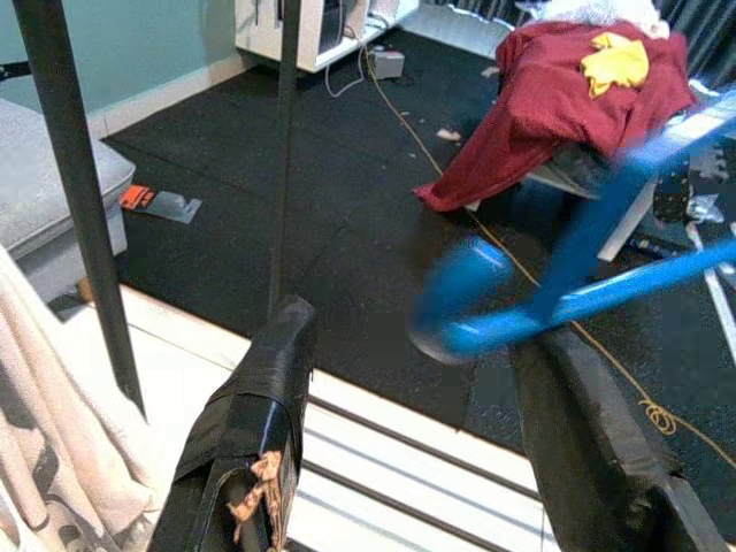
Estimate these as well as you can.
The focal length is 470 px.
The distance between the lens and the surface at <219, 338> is 0.938 m.
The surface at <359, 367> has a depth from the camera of 0.956 m.
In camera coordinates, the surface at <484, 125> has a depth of 1.244 m.
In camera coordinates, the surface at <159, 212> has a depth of 1.158 m.
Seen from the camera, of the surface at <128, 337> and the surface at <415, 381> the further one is the surface at <415, 381>.
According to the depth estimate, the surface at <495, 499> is 0.834 m from the camera.
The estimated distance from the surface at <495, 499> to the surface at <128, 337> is 0.722 m.
